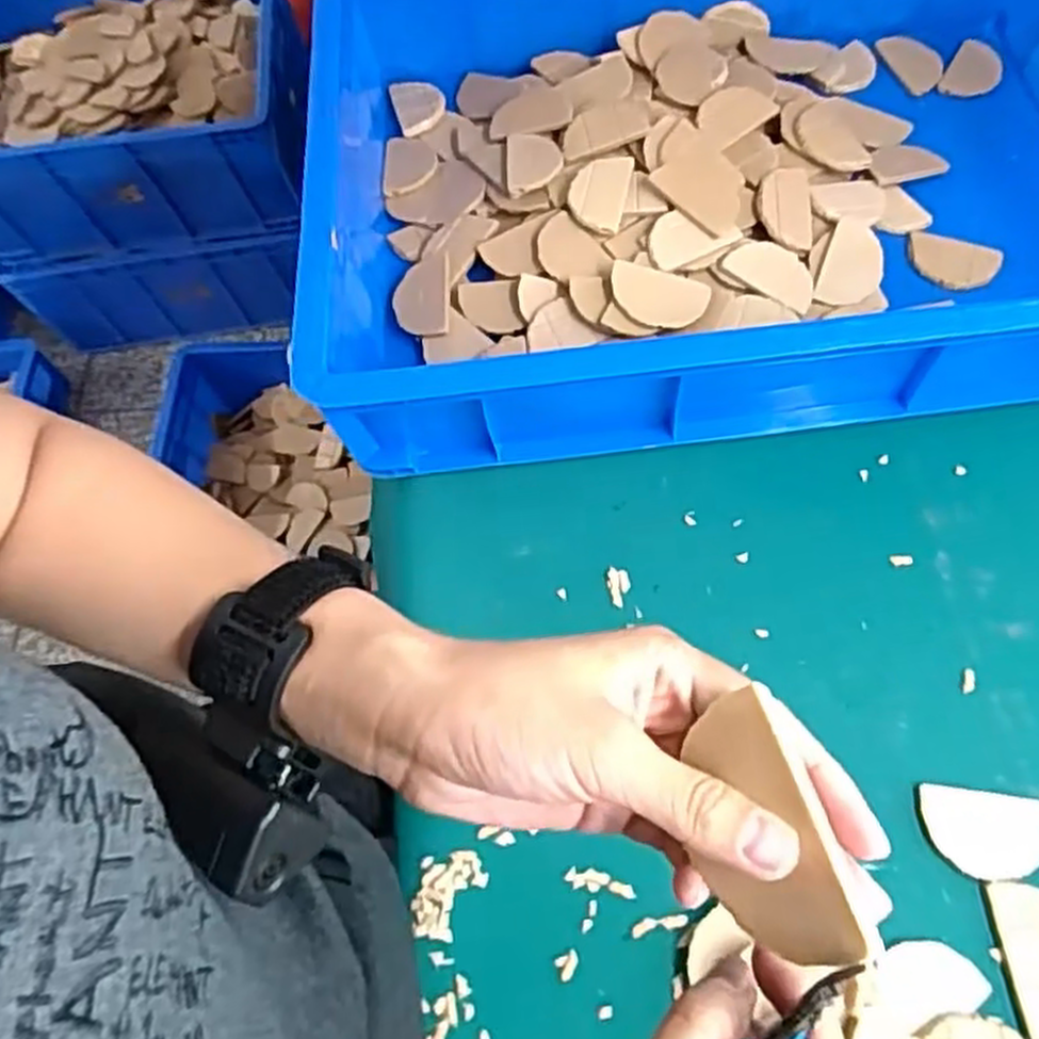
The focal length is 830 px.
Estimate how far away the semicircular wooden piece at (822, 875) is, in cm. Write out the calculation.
Opposite edges: (716, 699), (840, 968)
Real size ≈ 8.1 cm
Size in the image = √((840 − 716)² + (968 − 699)²) = 296 px
Distance = focal length × real size / size in the image = 830 × 8.1 / 296 = 22.7 cm
